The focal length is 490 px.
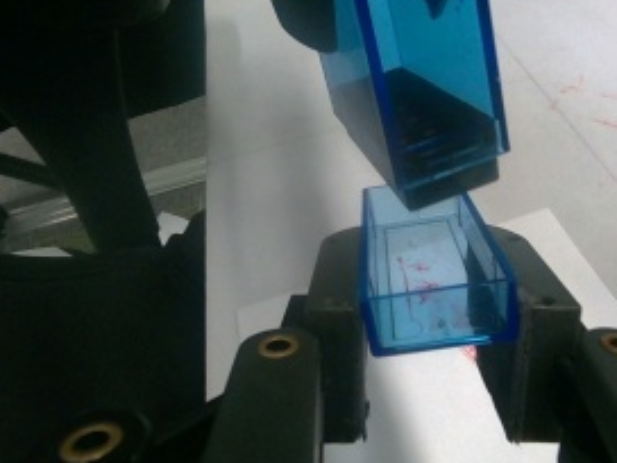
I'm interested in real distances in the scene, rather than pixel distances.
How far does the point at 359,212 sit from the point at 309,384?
182 mm

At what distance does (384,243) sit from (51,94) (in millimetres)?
355

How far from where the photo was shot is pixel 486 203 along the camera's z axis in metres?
0.226

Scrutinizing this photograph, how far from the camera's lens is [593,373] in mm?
61

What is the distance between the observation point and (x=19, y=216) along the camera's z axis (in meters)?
1.377

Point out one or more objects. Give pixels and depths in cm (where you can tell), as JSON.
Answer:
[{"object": "paper", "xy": [441, 445], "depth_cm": 16.3}, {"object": "cap", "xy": [436, 284]}]

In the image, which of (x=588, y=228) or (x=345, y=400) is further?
(x=588, y=228)

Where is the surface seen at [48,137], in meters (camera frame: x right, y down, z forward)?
(-0.199, -0.073, 0.412)

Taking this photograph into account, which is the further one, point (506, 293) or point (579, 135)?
point (579, 135)

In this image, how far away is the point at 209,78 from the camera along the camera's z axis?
35.7cm

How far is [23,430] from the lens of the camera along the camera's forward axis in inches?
7.93

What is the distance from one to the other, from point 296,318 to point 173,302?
221mm

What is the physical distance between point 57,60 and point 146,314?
20.5 cm

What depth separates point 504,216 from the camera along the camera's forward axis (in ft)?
0.716

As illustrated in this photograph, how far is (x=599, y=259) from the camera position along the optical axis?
191 mm

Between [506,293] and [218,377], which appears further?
[218,377]

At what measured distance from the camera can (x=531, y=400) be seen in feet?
0.238

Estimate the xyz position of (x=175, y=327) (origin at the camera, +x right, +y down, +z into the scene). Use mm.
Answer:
(-68, 51, 269)
